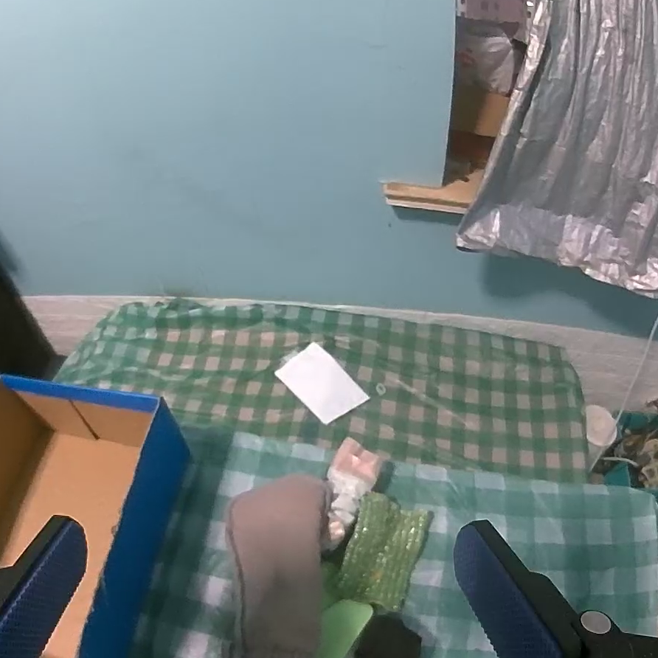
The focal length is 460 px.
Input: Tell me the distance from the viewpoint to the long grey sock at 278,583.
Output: 36.1 centimeters
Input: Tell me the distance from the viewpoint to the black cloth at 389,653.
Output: 33.0 centimeters
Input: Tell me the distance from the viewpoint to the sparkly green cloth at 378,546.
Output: 41.3 centimeters
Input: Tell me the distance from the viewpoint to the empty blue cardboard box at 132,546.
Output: 38.2 centimeters
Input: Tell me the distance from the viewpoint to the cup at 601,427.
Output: 92.8 centimeters
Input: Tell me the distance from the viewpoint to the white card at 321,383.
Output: 95.4 centimeters
